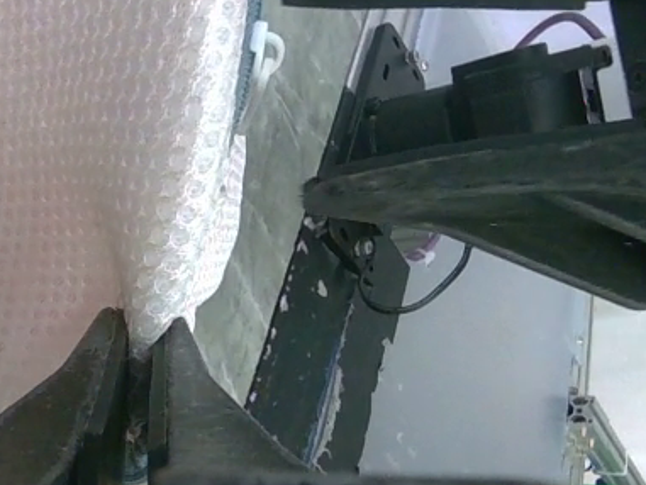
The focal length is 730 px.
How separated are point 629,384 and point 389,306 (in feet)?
4.256

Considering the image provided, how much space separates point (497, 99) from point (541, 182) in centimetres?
35.0

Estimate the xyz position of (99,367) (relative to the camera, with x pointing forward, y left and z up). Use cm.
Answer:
(10.4, 3.3, -1.8)

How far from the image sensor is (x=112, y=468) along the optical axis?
0.279 feet

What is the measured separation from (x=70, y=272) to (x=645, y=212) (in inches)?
4.00

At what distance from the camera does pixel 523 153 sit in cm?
11.6

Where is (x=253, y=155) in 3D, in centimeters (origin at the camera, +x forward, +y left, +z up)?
(42.4, 4.1, 5.0)

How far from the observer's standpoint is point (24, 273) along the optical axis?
0.140 meters

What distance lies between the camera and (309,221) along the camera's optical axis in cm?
46.2

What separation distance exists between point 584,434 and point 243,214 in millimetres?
581

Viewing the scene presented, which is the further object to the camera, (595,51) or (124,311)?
(595,51)

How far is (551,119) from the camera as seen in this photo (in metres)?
0.441

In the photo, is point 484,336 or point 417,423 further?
point 484,336

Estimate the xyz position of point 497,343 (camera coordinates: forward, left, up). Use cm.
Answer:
(70.1, -15.2, -9.1)

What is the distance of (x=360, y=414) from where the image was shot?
18.88 inches

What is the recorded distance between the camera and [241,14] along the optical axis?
11.8cm

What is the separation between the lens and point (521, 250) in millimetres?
145

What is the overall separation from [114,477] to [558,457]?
0.791 meters

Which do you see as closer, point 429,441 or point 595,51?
point 595,51

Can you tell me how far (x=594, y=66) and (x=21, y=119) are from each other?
1.199 feet

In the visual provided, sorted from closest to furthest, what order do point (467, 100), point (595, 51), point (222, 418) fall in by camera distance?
point (222, 418), point (595, 51), point (467, 100)

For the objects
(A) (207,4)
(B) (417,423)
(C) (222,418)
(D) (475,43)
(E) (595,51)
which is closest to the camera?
(C) (222,418)

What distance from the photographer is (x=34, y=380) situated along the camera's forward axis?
141mm
